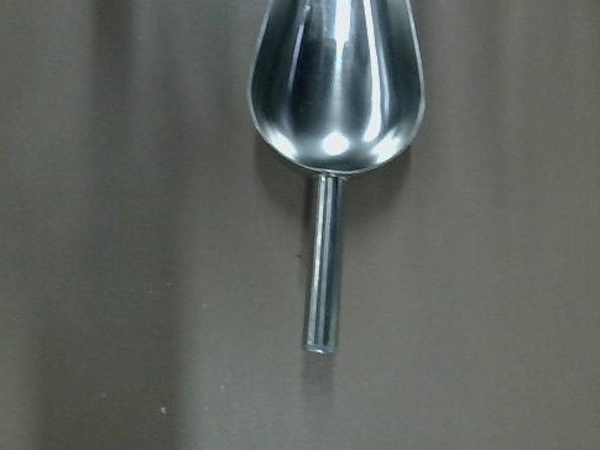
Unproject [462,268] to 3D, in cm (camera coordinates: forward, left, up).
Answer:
(35.2, -9.9, -2.7)

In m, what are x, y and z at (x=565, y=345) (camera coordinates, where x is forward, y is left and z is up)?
(0.353, -0.163, -0.074)

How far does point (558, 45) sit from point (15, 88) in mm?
336

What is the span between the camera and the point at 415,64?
32.2 centimetres

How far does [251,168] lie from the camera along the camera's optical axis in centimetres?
34.7

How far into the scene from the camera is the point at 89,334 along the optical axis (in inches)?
13.32

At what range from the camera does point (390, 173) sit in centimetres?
35.2

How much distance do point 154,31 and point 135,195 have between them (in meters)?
0.10

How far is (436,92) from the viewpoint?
0.35 meters

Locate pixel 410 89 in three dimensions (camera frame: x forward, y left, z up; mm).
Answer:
(319, -61, 76)

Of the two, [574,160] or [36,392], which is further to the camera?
[574,160]

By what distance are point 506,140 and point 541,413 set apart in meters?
0.17

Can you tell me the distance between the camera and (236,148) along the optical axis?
34.7 cm

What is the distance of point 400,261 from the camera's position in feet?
1.15

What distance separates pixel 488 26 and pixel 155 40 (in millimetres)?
207

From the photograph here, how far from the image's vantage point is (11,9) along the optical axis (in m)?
0.34

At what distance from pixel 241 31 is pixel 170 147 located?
84 mm

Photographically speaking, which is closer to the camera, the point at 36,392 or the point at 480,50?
the point at 36,392

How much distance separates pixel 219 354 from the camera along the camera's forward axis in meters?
0.34

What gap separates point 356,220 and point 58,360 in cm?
19.6
